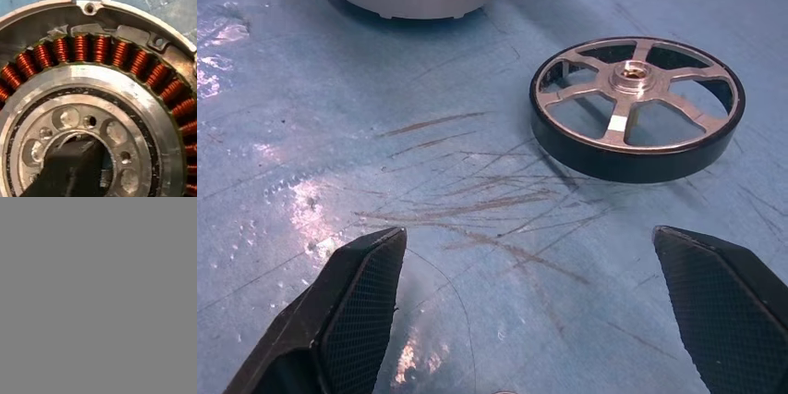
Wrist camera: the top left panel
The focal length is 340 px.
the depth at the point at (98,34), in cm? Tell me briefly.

The camera sees the point at (98,34) at a depth of 11.0cm.

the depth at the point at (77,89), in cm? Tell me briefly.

The camera sees the point at (77,89) at a depth of 10.7cm.

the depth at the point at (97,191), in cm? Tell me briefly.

The camera sees the point at (97,191) at a depth of 10.3cm.

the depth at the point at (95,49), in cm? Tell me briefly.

The camera sees the point at (95,49) at a depth of 10.8cm.

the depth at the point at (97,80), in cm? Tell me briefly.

The camera sees the point at (97,80) at a depth of 10.5cm.

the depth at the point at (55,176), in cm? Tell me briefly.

The camera sees the point at (55,176) at a depth of 8.6cm.

